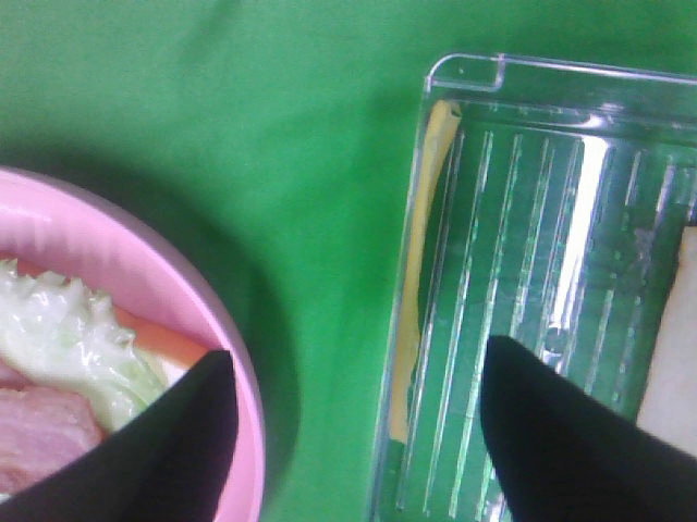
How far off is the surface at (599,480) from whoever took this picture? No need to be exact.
Approximately 7 cm.

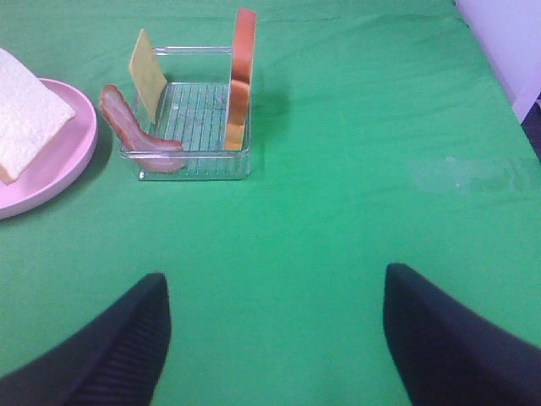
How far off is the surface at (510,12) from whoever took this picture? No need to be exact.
Approximately 57 cm.

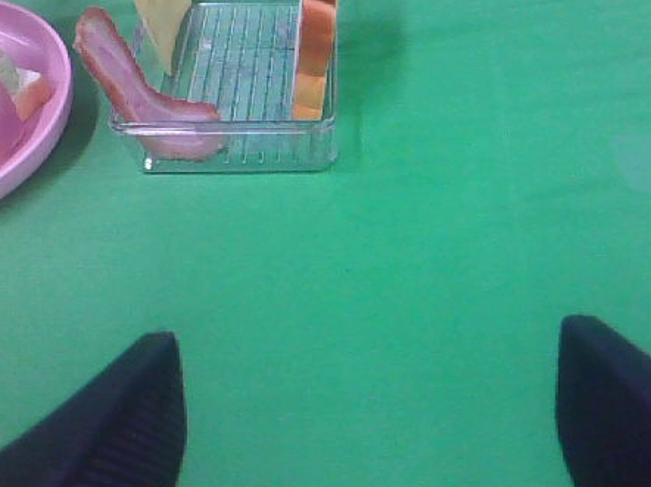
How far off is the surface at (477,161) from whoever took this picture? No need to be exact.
Approximately 46 cm.

